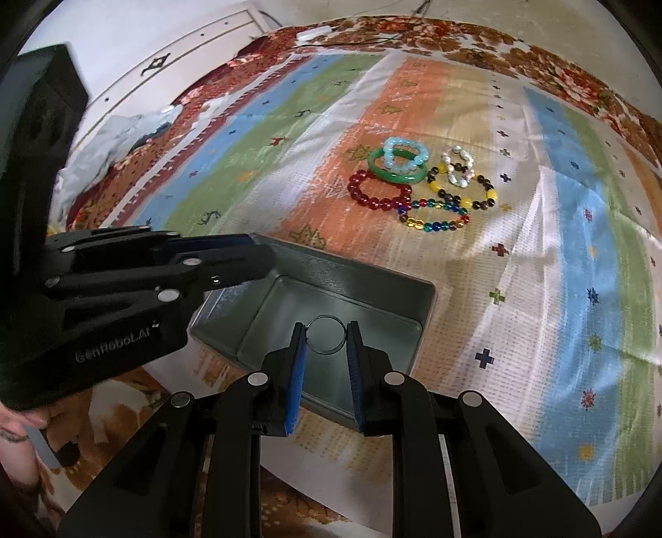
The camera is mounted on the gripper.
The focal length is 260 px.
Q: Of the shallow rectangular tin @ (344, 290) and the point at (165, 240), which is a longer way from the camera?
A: The shallow rectangular tin @ (344, 290)
